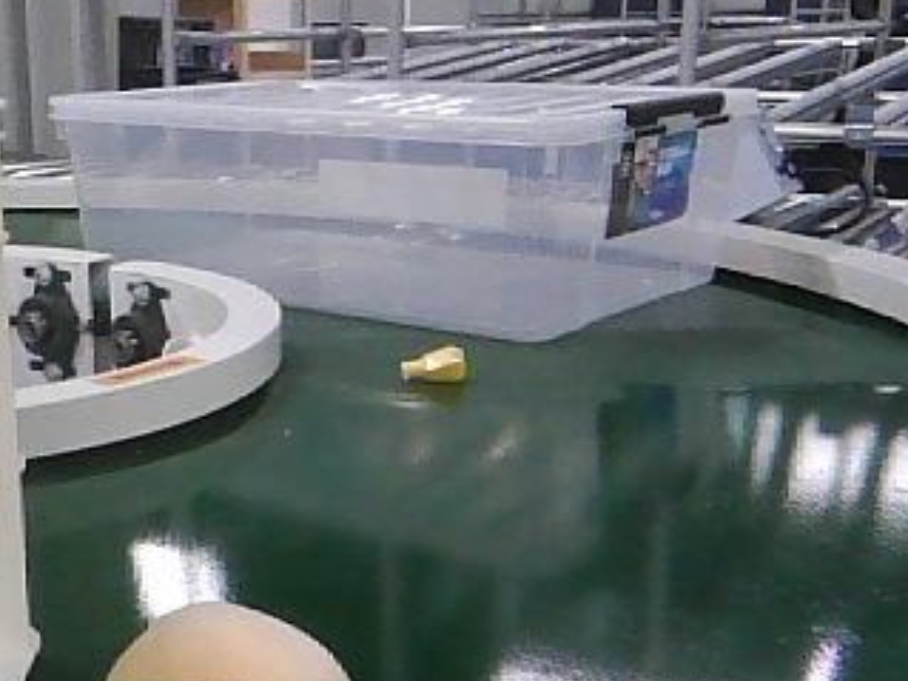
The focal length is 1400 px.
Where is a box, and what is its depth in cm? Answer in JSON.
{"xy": [479, 209], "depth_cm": 110.5}
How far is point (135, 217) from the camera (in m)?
1.376
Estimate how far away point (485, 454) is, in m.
0.819
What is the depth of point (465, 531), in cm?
70.3
